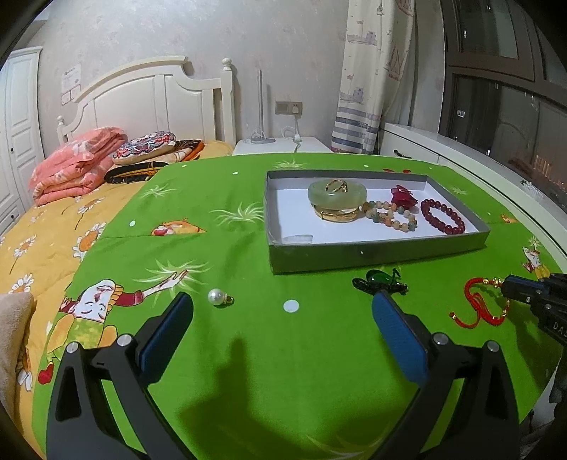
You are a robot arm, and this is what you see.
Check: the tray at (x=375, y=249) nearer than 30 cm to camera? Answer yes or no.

yes

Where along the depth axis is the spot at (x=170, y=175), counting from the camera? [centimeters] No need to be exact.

about 39 cm

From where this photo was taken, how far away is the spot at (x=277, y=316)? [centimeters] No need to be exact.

about 16 cm

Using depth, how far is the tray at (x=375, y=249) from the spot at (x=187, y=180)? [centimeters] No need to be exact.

about 34 cm

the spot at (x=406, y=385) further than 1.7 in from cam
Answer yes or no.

yes

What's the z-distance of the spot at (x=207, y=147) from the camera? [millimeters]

about 1157 mm

